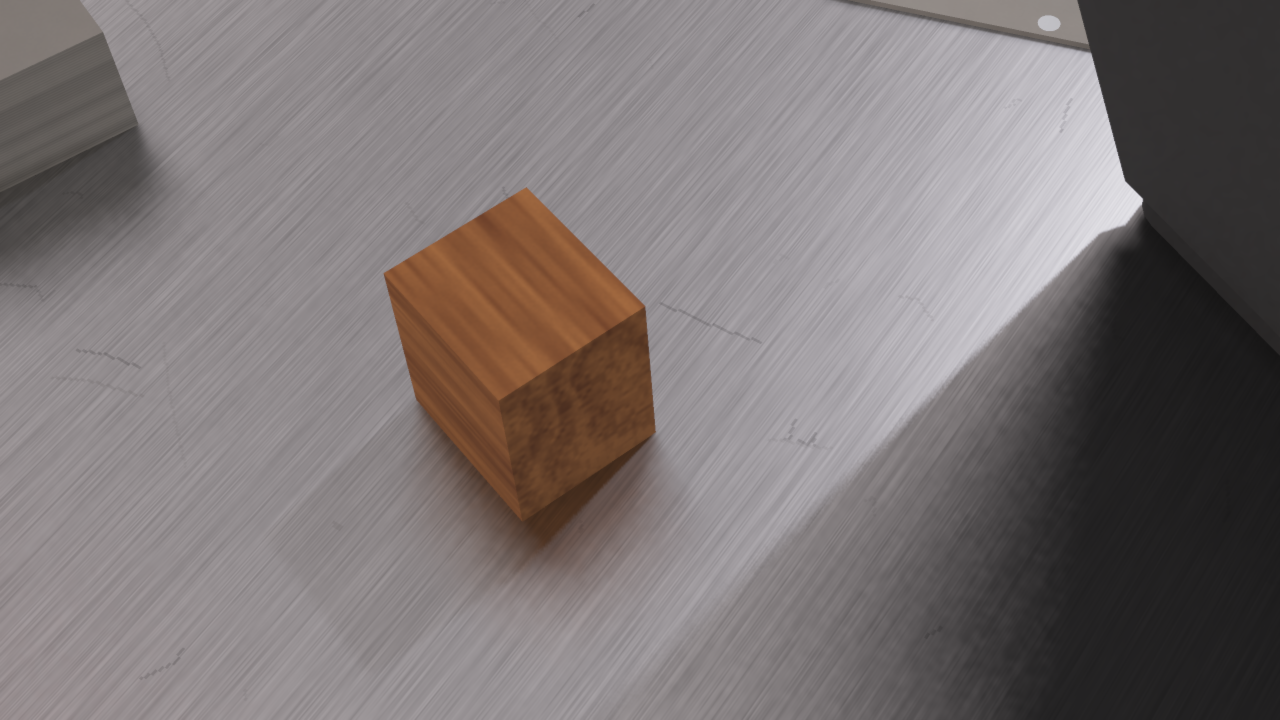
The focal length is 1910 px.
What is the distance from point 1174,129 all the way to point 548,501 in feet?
0.445

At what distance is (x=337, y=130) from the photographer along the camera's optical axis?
0.432m

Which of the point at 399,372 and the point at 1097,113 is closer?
the point at 399,372

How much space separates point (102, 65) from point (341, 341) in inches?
3.36

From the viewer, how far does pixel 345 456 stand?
14.97 inches

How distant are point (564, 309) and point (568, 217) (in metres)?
0.070

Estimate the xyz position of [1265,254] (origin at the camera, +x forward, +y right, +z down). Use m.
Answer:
(0.345, 0.113, -0.019)

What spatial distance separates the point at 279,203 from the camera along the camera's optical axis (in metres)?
0.420

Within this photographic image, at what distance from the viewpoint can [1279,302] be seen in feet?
1.175

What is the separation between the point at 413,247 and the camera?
0.411m

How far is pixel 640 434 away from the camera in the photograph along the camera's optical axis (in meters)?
0.376

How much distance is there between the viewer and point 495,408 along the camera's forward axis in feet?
1.117

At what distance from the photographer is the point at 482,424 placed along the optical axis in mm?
354

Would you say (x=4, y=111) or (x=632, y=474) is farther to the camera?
(x=4, y=111)

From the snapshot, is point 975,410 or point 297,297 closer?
point 975,410

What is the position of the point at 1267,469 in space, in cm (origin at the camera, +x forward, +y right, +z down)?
(36.7, 12.0, 2.1)

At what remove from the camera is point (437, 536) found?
368 millimetres

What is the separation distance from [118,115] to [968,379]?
0.199 m

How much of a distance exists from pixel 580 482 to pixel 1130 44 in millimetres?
131

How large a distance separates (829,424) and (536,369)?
69mm

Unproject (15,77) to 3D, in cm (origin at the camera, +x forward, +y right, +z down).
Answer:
(40.8, -13.3, -6.0)
